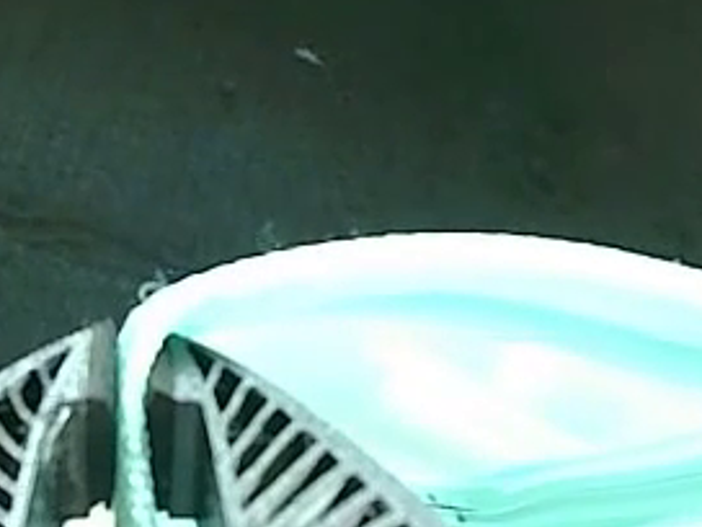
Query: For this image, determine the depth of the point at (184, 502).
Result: Depth: 12.7 cm.
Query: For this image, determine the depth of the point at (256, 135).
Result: Depth: 45.4 cm.
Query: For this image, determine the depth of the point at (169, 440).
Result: Depth: 12.7 cm.
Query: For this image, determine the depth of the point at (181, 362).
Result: Depth: 13.0 cm.
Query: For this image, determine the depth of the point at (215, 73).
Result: Depth: 46.6 cm.
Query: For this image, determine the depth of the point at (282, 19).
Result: Depth: 47.1 cm.
